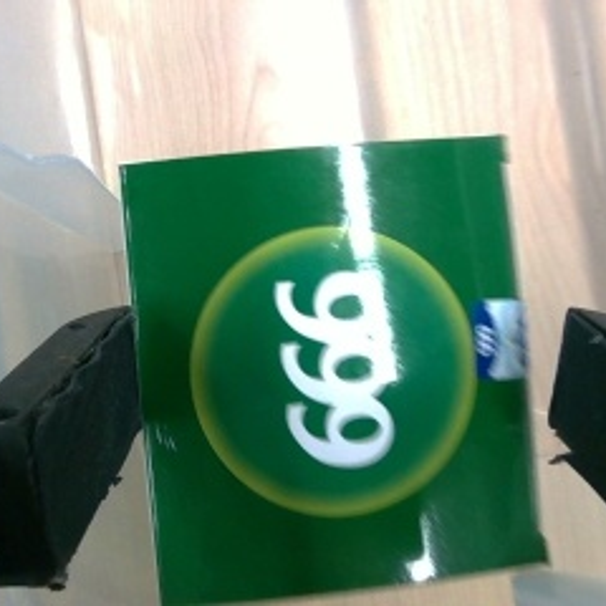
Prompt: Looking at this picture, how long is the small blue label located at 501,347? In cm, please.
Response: about 1.6 cm

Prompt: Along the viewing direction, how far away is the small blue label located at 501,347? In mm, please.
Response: about 107 mm

